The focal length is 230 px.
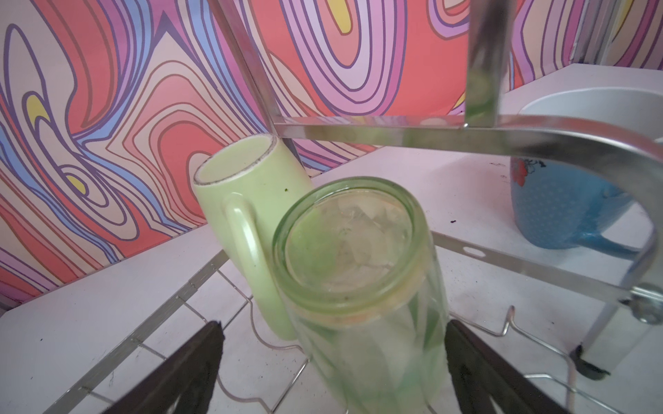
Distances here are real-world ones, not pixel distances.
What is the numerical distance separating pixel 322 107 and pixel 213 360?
0.380 meters

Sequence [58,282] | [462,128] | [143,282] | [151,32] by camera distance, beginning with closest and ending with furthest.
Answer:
[462,128] < [151,32] < [143,282] < [58,282]

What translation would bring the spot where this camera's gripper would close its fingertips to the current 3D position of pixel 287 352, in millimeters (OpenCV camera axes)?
(-41, 75, 115)

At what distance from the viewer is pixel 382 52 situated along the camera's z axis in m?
0.384

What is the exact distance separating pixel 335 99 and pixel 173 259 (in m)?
0.360

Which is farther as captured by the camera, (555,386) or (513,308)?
(513,308)

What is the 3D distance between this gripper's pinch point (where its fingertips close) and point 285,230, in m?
0.045

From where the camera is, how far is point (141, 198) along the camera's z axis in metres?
0.403

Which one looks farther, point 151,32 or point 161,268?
point 161,268

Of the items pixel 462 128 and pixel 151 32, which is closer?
pixel 462 128

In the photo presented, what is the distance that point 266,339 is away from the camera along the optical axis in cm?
22.4

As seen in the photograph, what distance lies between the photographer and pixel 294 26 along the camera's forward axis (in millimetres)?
340

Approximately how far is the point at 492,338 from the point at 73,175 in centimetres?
57.6

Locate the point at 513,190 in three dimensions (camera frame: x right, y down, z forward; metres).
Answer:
(0.156, -0.010, 0.201)

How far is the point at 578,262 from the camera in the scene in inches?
7.54

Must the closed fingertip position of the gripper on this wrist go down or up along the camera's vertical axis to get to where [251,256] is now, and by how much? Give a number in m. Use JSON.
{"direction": "up", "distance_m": 0.024}

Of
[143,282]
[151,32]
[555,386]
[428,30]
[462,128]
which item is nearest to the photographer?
[462,128]

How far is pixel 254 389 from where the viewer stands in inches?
7.70

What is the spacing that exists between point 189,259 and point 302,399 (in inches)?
10.59

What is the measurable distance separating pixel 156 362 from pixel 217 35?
0.386m

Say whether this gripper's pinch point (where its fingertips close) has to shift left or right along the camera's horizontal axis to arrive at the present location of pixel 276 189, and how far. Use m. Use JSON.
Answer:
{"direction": "left", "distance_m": 0.033}

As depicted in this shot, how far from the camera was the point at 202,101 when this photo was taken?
1.174 ft

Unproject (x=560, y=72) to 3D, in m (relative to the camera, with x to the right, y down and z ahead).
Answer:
(0.415, -0.225, 0.424)

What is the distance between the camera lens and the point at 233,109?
0.373 metres

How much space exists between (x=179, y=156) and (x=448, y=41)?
0.492 meters

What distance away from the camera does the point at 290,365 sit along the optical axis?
0.200 meters

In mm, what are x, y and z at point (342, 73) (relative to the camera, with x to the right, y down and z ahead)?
(14, -202, 385)
